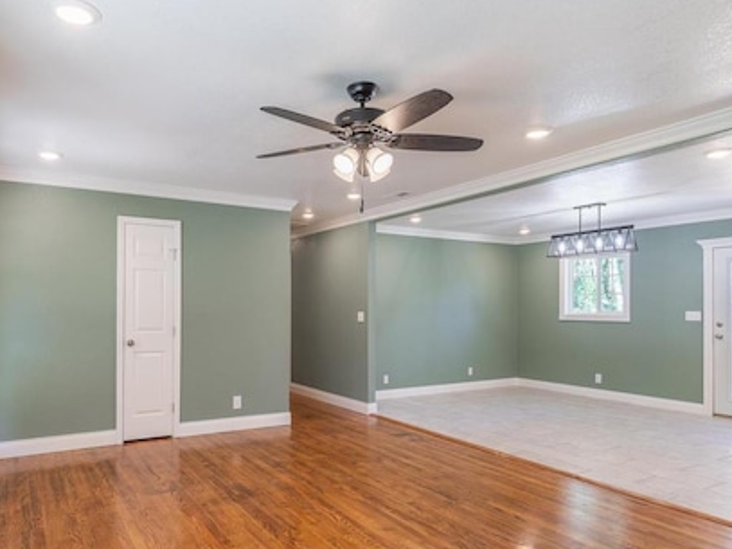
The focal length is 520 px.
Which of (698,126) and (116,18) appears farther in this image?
(698,126)

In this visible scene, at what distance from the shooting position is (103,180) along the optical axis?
15.0ft

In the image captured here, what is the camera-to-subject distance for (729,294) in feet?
21.6

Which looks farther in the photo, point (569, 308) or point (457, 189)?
point (569, 308)

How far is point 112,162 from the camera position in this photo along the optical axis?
4.07 metres

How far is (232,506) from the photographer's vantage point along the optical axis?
3.23 meters

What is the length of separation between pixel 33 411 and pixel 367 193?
371cm

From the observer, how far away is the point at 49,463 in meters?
3.92

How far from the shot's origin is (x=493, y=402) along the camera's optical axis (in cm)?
718

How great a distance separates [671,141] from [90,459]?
16.1ft

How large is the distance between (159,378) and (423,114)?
3712 mm

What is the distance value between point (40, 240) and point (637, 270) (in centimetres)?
715

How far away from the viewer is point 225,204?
529cm

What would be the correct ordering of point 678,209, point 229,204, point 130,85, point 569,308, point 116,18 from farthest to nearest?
point 569,308, point 678,209, point 229,204, point 130,85, point 116,18

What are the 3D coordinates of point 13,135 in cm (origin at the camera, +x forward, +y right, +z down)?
(336, -243, -95)

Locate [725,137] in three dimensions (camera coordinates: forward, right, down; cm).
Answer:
(369, 230, -87)

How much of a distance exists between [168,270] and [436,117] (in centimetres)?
302

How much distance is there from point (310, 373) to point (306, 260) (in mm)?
1667

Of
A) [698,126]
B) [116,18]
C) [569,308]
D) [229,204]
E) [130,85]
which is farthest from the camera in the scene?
[569,308]

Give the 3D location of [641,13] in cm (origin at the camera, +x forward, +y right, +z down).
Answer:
(226, 108, -103)

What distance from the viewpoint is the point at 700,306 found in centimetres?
674

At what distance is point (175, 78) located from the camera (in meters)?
2.61
